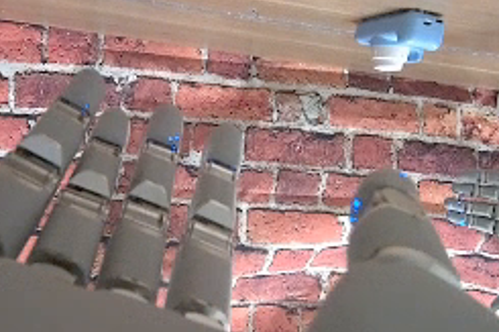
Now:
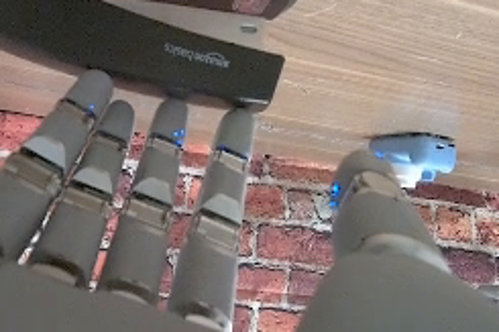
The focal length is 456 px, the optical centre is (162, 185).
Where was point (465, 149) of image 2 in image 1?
[454, 29]
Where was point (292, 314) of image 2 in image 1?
[280, 213]
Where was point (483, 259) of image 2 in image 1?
[467, 153]
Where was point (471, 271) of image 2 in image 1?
[454, 165]
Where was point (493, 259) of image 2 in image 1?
[476, 153]
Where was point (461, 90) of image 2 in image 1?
out of view
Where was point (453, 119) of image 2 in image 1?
out of view
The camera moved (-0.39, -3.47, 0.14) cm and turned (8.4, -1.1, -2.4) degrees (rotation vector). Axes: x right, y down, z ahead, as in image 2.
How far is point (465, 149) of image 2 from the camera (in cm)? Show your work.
In image 1: (454, 29)
Lens distortion: small, but non-square pixels can throw off triangulation
Depth by eye ≈ 53.2 cm
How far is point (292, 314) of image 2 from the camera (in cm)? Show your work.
In image 1: (280, 213)
Lens distortion: small, but non-square pixels can throw off triangulation
Depth by eye ≈ 80.0 cm
